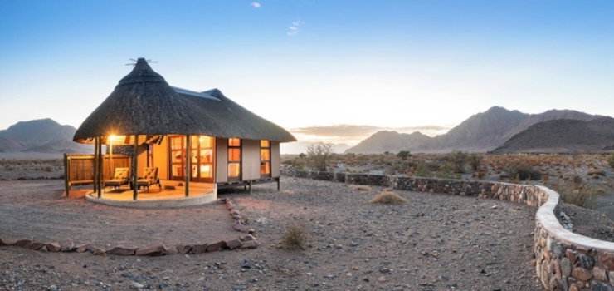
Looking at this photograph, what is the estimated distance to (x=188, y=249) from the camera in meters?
6.45

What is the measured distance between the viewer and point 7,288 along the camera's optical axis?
15.1 feet

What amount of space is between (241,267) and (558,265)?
159 inches

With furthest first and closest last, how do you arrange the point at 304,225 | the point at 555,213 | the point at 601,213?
the point at 601,213 > the point at 304,225 > the point at 555,213

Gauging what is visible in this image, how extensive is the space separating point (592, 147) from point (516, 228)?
224ft

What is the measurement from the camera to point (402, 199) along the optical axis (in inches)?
505

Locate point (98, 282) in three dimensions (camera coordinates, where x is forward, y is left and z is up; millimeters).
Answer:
(5070, 2546, -1665)

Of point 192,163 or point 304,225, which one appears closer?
point 304,225

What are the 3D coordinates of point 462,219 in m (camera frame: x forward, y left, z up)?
(9.86, -3.69, -1.76)

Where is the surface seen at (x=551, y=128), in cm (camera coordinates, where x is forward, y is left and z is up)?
(7075, -4160, 290)

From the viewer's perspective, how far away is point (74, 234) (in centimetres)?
710

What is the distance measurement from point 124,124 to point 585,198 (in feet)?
44.3

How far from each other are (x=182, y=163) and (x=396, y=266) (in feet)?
35.0

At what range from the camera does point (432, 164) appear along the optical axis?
29.5 m

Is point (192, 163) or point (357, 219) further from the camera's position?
point (192, 163)

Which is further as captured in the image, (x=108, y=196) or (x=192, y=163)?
(x=192, y=163)

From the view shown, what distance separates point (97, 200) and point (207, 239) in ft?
19.3

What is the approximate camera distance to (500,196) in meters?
13.3

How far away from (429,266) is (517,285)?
133 cm

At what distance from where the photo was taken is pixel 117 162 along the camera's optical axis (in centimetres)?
1495

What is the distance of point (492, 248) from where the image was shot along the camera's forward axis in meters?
6.98

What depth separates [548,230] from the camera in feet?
16.3

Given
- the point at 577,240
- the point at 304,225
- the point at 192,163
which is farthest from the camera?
the point at 192,163
